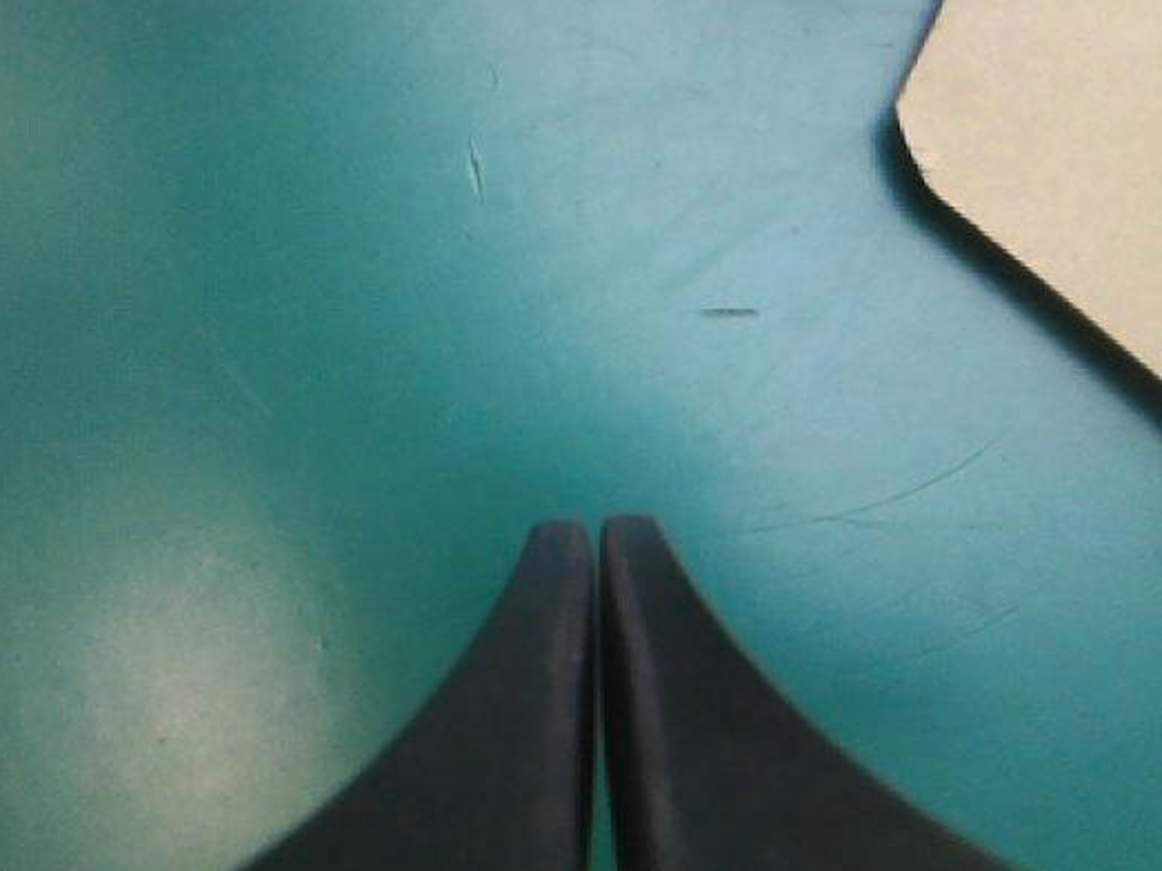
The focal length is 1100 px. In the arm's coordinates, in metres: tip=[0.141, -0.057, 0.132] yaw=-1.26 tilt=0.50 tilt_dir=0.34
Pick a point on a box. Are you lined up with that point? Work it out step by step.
Box: pixel (1149, 125)
Spot straight below the gripper: (603, 550)
Gap right in the picture ≈ 0.094 m
Gap up in the picture ≈ 0.068 m
Picture right, in the arm's axes = (cos(yaw), sin(yaw)) = (cos(-1.26), sin(-1.26)) = (0.306, -0.952)
Picture up, in the arm's axes = (-sin(yaw), cos(yaw)) = (0.952, 0.306)
Move = gap right × picture right + gap up × picture up = 0.094 × (0.306, -0.952) + 0.068 × (0.952, 0.306) = (0.093, -0.069) m
Target = tip + move = (0.141, -0.057) + (0.093, -0.069) = (0.234, -0.126) m
Distance to move = √(0.093² + (-0.069)²) = 0.116 m
Lined up (within 0.02 m)? 0.116 ≥ 0.02, so no
